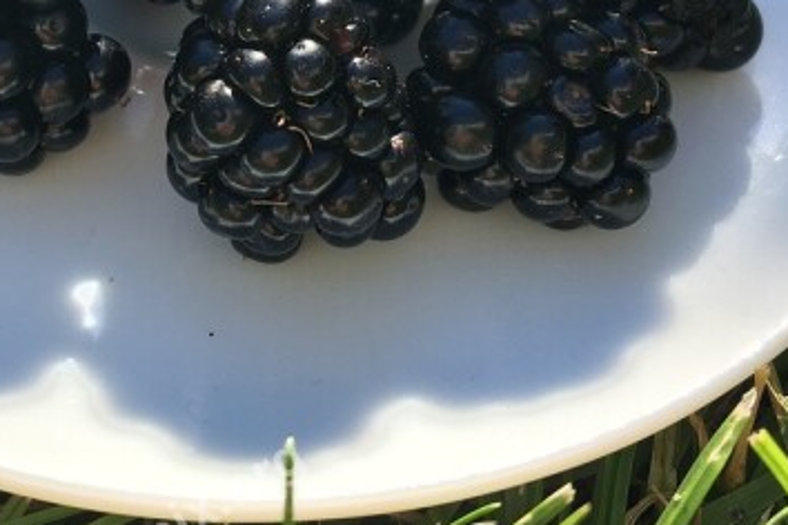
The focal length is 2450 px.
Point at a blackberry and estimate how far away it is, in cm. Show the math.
Position in the image: (539, 107)
Opposite edges: (424, 27), (648, 181)
Size in pixels = √((648 - 424)² + (181 - 27)²) = 272 px
True size ≈ 2.6 cm
Distance = focal length · true size / size in pixels = 2450 · 2.6 / 272 = 23.4 cm
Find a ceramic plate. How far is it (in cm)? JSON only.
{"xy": [99, 230], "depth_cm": 24.2}
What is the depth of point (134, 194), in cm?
24.5
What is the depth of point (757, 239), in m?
0.239
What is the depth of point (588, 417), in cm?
22.7
